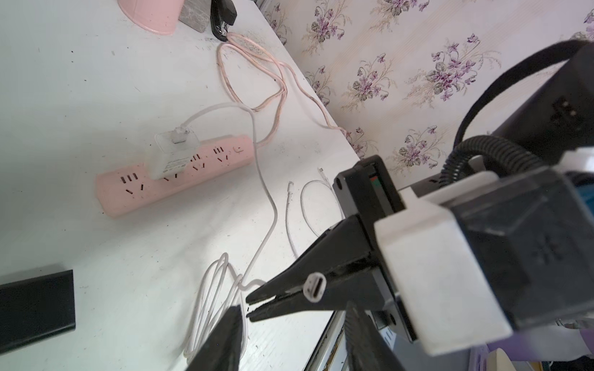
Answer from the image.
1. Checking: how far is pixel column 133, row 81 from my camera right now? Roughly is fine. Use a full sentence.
From where the picture was taken, pixel column 133, row 81 is about 36 cm away.
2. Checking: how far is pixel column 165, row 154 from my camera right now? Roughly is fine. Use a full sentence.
From where the picture was taken, pixel column 165, row 154 is about 26 cm away.
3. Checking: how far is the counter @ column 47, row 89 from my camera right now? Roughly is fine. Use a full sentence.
From where the picture was taken, the counter @ column 47, row 89 is about 29 cm away.
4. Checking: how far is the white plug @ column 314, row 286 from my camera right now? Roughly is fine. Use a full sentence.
From where the picture was taken, the white plug @ column 314, row 286 is about 14 cm away.
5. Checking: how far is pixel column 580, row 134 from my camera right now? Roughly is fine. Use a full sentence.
From where the picture was taken, pixel column 580, row 134 is about 10 cm away.
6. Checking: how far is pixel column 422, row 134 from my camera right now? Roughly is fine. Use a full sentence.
From where the picture was taken, pixel column 422, row 134 is about 69 cm away.
